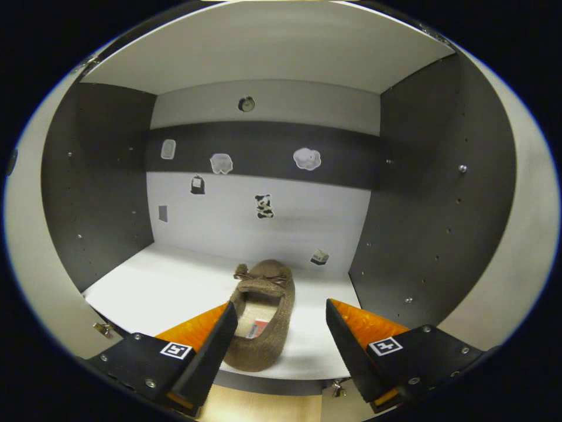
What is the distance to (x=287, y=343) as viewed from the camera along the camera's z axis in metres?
0.197

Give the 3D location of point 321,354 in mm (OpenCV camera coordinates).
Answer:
(56, 218, 176)

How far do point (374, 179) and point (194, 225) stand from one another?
39.9 centimetres

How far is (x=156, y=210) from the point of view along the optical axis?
1.274ft

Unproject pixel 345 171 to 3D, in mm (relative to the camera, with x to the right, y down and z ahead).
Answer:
(120, -83, 325)

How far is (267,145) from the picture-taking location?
32.2 centimetres

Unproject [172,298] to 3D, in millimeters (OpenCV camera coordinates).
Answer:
(-190, 172, 253)

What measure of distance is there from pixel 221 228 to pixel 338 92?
1.298 ft

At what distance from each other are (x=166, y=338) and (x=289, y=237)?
1.064 feet

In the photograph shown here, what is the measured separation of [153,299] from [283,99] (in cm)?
46.9

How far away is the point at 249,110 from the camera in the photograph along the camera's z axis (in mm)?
301

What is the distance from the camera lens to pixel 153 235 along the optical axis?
16.35 inches

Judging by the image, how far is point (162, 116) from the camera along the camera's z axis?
12.15 inches

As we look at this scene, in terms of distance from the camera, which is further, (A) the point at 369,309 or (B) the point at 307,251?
(B) the point at 307,251

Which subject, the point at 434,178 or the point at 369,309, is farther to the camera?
the point at 369,309

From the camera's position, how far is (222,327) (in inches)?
4.01

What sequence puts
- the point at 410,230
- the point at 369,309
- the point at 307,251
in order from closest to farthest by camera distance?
the point at 410,230, the point at 369,309, the point at 307,251

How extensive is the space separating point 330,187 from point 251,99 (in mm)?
243

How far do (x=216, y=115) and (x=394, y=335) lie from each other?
1.393 feet

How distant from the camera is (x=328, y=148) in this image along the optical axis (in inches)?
12.35

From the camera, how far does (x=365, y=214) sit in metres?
0.348

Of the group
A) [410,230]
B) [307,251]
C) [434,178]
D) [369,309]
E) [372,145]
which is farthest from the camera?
[307,251]

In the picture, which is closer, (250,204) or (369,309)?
(369,309)
